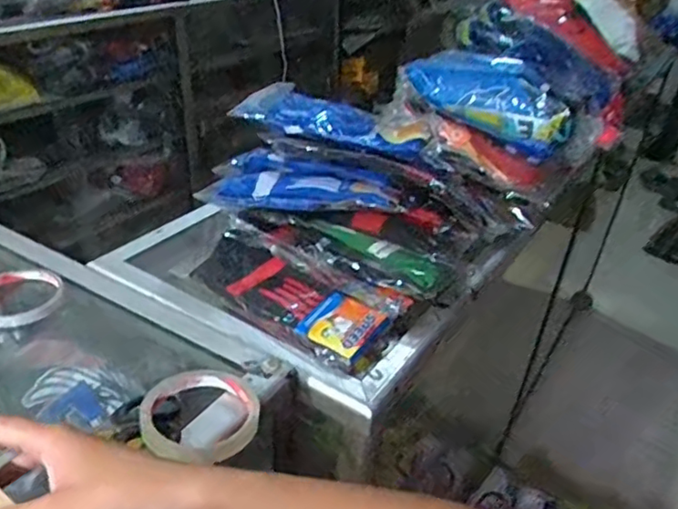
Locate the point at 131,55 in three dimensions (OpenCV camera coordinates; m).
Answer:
(-0.686, -0.659, 2.059)

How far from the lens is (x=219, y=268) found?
692mm

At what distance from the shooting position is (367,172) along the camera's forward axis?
72.0 centimetres

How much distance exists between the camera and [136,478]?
334mm

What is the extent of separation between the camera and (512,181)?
3.182 ft

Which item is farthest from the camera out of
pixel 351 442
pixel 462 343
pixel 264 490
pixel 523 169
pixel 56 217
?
pixel 56 217

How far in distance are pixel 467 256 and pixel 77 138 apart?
1669mm

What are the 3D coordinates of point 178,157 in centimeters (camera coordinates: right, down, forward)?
(-60.5, -36.5, 234.0)

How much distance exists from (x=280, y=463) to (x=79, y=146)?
1738 mm

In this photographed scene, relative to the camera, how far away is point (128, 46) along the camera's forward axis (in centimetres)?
204.2

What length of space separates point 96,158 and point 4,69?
0.393 m

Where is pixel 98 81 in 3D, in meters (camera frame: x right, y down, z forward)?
(-0.777, -0.559, 2.014)

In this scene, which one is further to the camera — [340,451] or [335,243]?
[335,243]

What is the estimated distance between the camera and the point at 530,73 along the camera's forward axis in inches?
36.91

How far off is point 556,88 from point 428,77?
0.625 feet

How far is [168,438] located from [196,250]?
0.972ft

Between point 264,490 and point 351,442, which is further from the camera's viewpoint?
point 351,442

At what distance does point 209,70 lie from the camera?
234.3cm

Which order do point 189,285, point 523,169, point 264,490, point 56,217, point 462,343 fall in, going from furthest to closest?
point 56,217, point 462,343, point 523,169, point 189,285, point 264,490

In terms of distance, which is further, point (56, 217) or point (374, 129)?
point (56, 217)

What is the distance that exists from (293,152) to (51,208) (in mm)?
1524

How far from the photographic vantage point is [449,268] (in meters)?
0.676

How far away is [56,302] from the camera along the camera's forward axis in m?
0.607
